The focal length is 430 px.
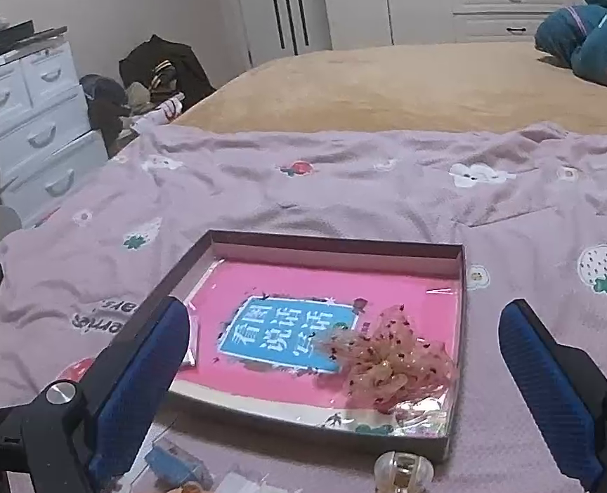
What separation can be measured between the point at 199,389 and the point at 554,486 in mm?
300

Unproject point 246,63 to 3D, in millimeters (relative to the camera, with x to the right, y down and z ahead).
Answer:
(-509, -1528, 3398)

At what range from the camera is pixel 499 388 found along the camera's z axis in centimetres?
31.0

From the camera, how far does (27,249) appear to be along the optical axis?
23.55 inches

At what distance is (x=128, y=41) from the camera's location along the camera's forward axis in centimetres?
215.9

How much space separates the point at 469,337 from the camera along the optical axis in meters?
0.363

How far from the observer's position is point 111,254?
565mm

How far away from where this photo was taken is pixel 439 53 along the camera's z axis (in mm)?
1400

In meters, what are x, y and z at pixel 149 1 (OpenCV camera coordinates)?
(-1.008, -1.488, 2.260)

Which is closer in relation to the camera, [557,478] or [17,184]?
[557,478]

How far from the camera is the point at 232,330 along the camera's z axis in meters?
0.426

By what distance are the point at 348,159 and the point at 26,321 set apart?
1.793 feet

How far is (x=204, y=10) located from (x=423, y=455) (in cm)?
330.9

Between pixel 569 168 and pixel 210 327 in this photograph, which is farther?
pixel 569 168

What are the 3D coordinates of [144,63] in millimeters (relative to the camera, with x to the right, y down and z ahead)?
(-913, -988, 2141)

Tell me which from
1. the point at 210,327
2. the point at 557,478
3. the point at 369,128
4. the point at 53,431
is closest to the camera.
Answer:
the point at 53,431

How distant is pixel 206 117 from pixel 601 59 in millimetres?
1099

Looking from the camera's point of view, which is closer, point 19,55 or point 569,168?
point 569,168

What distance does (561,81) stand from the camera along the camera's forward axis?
96.8cm

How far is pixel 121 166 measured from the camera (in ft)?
2.715

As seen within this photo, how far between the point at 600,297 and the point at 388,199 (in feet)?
0.981

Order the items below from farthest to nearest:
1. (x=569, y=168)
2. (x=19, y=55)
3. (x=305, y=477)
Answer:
(x=19, y=55) > (x=569, y=168) > (x=305, y=477)

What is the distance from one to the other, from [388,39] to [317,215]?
91.48 inches
